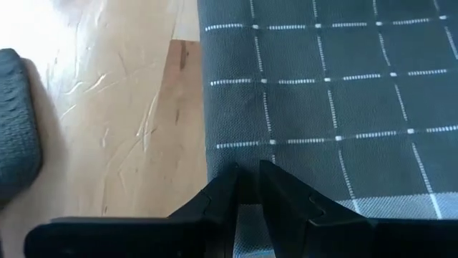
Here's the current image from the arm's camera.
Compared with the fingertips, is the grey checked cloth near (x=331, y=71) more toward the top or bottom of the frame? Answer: Top.
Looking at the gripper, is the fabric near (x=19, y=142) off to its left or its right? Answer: Left.
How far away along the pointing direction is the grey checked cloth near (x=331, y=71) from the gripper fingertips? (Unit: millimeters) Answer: About 29 millimeters.
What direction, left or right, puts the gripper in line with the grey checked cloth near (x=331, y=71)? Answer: Right.
